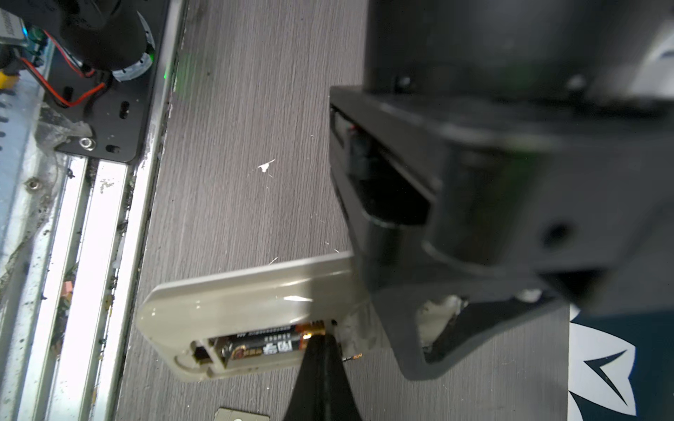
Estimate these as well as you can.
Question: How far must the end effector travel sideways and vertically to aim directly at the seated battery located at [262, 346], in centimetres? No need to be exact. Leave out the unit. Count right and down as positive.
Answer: (-2, 0)

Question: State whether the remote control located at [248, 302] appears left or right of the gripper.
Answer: left

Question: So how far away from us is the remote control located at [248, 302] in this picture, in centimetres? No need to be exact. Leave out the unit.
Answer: 8

